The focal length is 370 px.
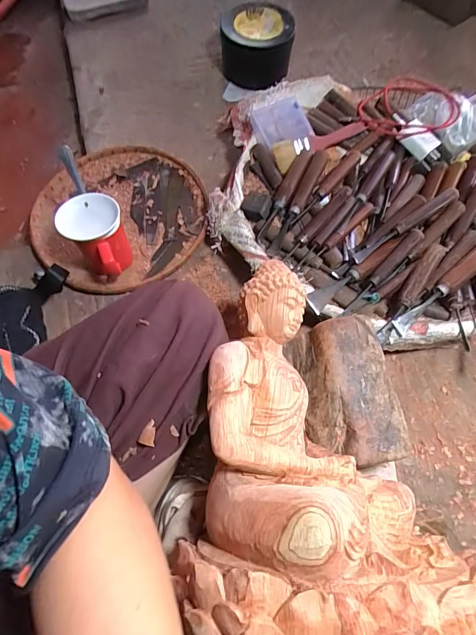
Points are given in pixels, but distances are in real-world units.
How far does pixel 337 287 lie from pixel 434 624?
1.186ft

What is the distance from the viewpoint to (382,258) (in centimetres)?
51.5

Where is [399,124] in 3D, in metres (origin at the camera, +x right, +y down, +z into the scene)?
(0.279, -0.333, 0.632)

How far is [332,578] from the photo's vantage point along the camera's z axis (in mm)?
208

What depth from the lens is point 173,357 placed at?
33.2cm

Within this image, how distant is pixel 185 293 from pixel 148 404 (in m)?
0.11

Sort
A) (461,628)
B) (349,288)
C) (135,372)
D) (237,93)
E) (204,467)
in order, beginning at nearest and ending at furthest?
(461,628) → (135,372) → (204,467) → (349,288) → (237,93)

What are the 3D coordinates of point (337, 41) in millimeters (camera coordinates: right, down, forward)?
(252, -697, 926)

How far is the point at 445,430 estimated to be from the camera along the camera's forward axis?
48.1cm

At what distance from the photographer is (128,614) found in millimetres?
172

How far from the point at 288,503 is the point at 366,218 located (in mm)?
467

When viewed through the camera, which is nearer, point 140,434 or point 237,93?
point 140,434

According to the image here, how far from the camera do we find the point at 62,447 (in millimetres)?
222

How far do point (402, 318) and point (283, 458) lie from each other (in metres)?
0.27

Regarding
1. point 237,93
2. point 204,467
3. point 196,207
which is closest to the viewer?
point 204,467

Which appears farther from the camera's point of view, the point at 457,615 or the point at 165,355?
the point at 165,355

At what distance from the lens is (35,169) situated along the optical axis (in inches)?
31.73

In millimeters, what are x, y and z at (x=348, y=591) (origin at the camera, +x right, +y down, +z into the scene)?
(62, 154, 206)

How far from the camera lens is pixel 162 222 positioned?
65.7cm

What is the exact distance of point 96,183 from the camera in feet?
2.31

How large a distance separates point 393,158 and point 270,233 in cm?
25.9

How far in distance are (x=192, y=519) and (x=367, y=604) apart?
0.640 feet

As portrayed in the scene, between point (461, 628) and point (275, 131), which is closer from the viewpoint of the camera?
point (461, 628)
